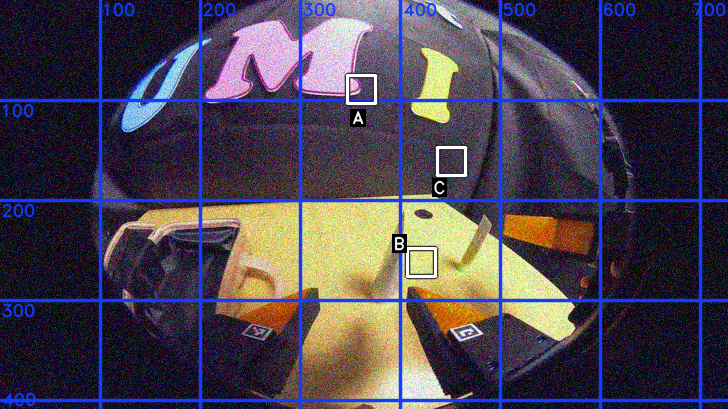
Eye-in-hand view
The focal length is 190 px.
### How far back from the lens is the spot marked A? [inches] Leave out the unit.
13.1

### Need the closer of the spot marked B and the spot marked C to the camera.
spot marked B

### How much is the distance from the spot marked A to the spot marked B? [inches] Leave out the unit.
17.5

